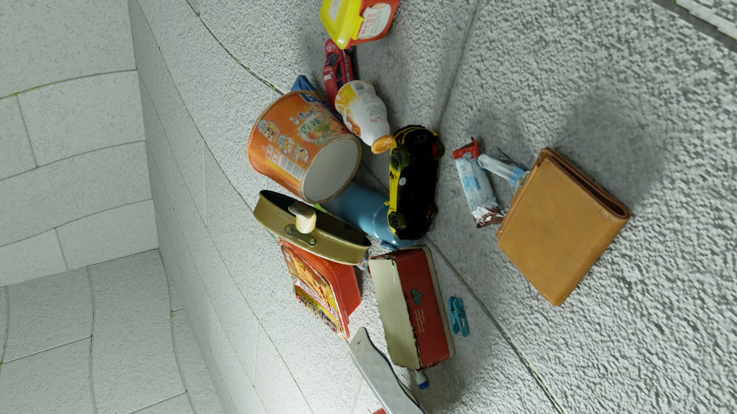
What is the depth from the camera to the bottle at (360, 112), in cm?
74.8
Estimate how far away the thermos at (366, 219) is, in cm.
80.9
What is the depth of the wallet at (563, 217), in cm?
52.6
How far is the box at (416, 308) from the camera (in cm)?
76.3
